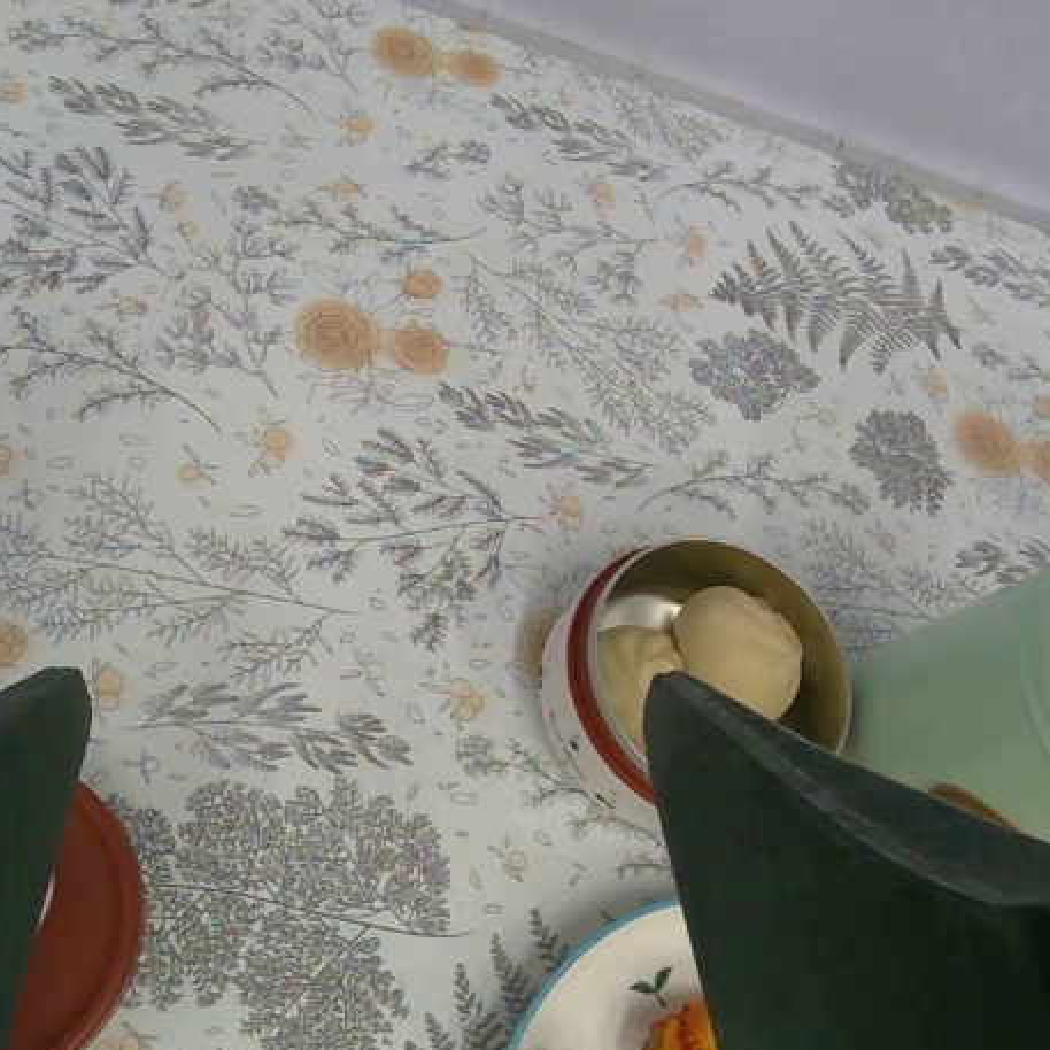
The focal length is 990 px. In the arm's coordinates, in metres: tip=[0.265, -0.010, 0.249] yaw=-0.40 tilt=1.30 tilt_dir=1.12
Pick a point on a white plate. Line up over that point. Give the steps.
White plate: at (596, 1009)
Spot straight below the gripper: (248, 877)
Error right in the image ≈ 0.131 m
Error up in the image ≈ -0.045 m
Image right, in the arm's axes = (cos(yaw), sin(yaw)) = (cos(-0.40), sin(-0.40)) = (0.921, -0.389)
Image up, in the arm's axes = (-sin(yaw), cos(yaw)) = (0.389, 0.921)
Move = error right × image right + error up × image up = 0.131 × (0.921, -0.389) + (-0.045) × (0.389, 0.921) = (0.103, -0.092) m
New position = tip + move = (0.265, -0.010) + (0.103, -0.092) = (0.368, -0.102) m
Distance to move = √(0.103² + (-0.092)²) = 0.138 m
Lined up already (within 0.02 m)? 0.138 ≥ 0.02, so no
